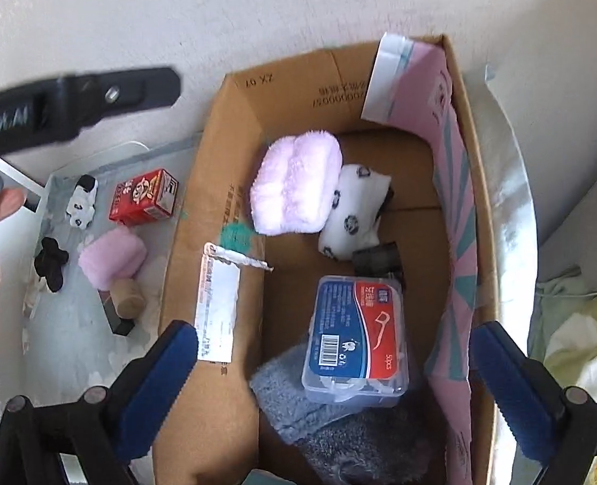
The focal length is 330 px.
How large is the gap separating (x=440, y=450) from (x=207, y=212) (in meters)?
0.21

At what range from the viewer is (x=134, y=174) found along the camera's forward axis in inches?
15.47

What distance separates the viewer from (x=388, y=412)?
16.1cm

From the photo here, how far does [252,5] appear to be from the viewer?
19.3cm

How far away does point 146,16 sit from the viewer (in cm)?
20.1

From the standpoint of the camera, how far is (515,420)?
0.206 ft

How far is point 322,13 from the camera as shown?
7.73 inches

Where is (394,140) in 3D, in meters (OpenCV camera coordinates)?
(0.079, -0.084, 0.255)

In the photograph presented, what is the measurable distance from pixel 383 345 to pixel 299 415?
0.06 meters

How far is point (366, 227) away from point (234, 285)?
0.10 meters

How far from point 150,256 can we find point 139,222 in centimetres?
4.9

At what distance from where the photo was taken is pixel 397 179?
24.2cm

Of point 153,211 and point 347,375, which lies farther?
point 153,211

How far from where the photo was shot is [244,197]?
0.25 metres

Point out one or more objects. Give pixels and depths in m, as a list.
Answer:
- box (220, 186): 0.223 m
- red carton (145, 197): 0.324 m

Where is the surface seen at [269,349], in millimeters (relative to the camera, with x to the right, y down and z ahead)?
(-22, 80, 236)

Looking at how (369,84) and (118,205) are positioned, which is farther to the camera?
(118,205)

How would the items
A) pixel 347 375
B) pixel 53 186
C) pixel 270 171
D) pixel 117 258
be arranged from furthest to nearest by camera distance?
pixel 53 186, pixel 117 258, pixel 270 171, pixel 347 375
